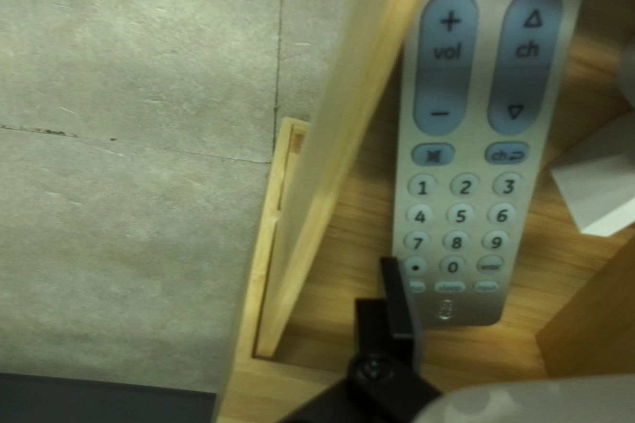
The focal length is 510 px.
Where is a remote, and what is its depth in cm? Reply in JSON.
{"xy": [485, 47], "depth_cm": 14.6}
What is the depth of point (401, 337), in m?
0.11
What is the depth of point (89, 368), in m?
0.51
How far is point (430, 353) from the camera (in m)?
0.25
